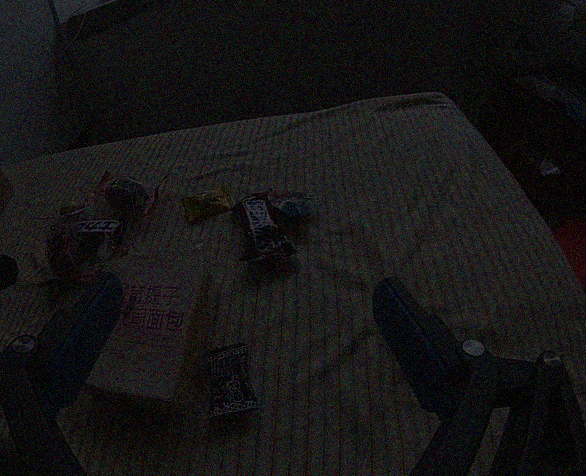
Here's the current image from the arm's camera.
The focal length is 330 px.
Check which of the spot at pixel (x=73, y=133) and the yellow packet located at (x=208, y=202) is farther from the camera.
The spot at pixel (x=73, y=133), by depth.
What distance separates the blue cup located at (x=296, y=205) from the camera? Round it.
Around 10 inches.
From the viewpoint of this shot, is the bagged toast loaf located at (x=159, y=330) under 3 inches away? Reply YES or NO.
NO
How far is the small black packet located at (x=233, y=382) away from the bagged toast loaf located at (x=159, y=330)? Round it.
It comes to 2 inches.
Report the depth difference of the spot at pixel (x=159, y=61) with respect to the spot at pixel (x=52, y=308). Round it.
Around 18 inches deeper.
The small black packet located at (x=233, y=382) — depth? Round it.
It's roughly 7 inches from the lens.
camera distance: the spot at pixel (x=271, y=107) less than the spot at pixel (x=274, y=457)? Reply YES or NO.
NO
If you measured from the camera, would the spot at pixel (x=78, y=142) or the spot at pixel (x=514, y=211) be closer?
Closer: the spot at pixel (x=514, y=211)
